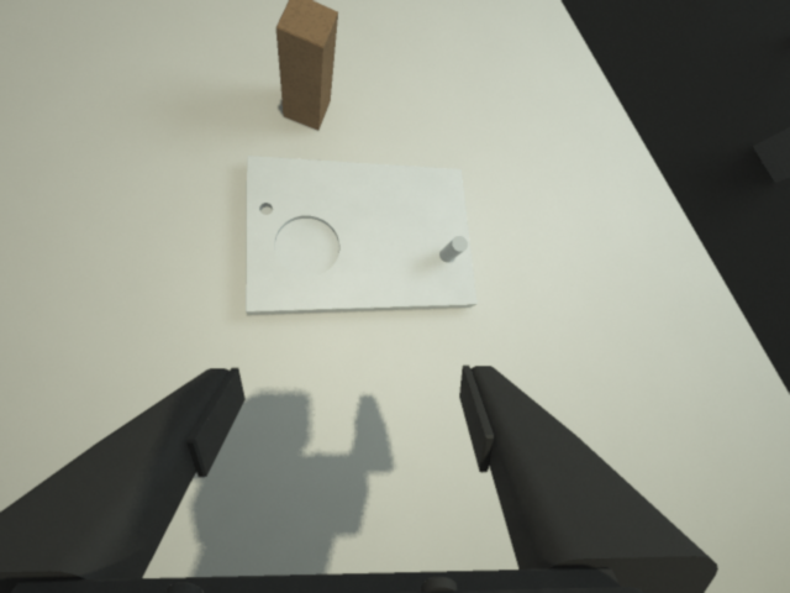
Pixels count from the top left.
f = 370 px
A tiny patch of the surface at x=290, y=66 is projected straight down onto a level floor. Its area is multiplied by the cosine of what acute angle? 90°.
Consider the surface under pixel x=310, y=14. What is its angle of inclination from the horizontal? 0°.
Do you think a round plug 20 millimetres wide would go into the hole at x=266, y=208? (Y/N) N.
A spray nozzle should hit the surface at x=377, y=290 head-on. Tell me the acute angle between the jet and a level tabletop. 90°.
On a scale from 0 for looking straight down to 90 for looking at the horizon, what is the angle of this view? 18°.
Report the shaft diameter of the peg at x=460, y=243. 13 millimetres.
